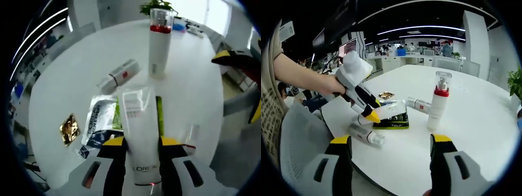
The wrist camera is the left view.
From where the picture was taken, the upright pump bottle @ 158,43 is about 13 cm away.
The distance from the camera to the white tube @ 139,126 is 11 cm.
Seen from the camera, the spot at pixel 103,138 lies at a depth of 14 cm.
